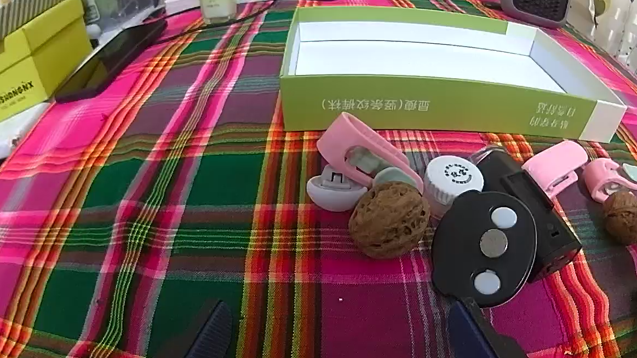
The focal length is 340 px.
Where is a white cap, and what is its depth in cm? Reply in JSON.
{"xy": [453, 182], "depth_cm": 13.9}
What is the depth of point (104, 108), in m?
0.222
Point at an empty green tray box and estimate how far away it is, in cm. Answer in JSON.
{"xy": [440, 102], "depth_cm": 17.3}
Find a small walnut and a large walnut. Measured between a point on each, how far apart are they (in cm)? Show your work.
Small walnut: pixel (625, 217), depth ~ 12.6 cm
Large walnut: pixel (389, 219), depth ~ 11.9 cm
Offset in the image plane ~ 12.6 cm
Depth offset = 12.6 - 11.9 = 0.7 cm
Distance = sqrt(offset in the image plane**2 + depth offset**2) = sqrt(12.6**2 + 0.7**2) = 12.6 cm
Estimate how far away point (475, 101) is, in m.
0.172
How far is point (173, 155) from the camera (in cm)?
17.8
